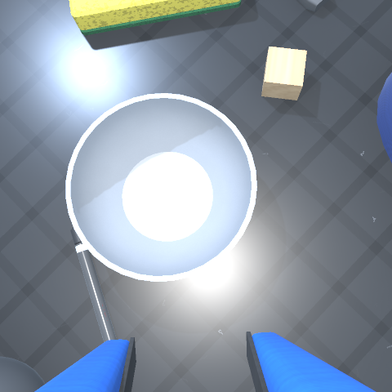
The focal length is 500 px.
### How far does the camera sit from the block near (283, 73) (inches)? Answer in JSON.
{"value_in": 12.1}

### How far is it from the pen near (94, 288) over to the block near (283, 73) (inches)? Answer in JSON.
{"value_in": 7.0}

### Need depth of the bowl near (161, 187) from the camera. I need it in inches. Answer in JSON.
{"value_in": 12.6}

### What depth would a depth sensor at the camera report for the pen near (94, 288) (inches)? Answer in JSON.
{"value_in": 12.1}

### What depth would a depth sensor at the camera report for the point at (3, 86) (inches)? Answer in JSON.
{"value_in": 13.5}

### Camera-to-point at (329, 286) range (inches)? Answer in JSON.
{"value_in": 12.1}

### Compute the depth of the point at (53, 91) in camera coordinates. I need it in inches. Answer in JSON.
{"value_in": 13.4}

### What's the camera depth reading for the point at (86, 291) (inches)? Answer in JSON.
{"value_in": 12.4}

